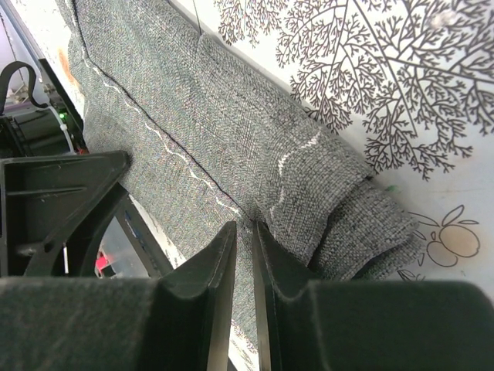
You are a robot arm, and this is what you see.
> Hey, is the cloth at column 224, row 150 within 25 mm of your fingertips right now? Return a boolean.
False
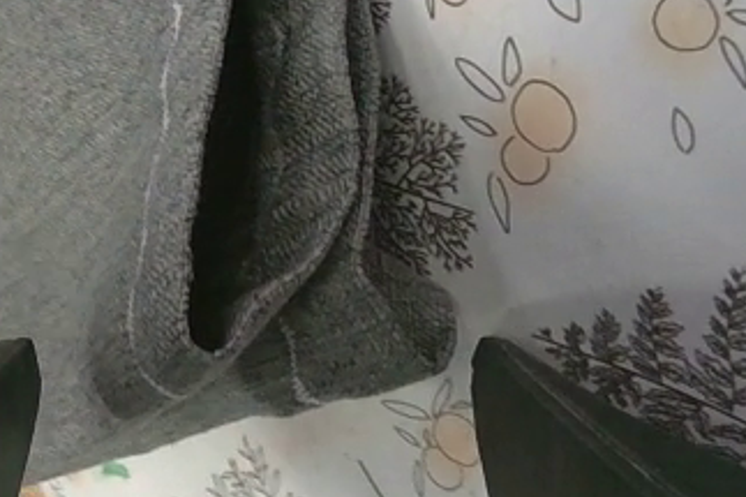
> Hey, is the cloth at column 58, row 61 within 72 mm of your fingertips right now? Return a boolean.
False
